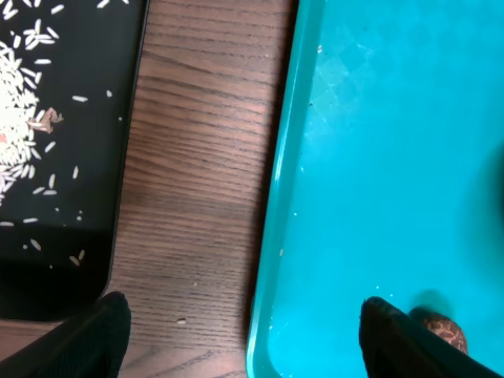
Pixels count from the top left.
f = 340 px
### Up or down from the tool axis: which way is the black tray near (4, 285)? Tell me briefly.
Move down.

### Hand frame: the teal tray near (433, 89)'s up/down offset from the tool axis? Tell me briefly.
Offset is 0.039 metres up.

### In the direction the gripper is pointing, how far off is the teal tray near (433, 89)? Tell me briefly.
The teal tray near (433, 89) is 0.128 metres ahead.

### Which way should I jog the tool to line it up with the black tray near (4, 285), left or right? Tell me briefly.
Left.

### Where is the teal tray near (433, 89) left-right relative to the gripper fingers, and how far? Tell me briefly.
About 0.106 metres to the right.

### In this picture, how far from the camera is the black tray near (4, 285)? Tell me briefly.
0.168 metres, roughly.

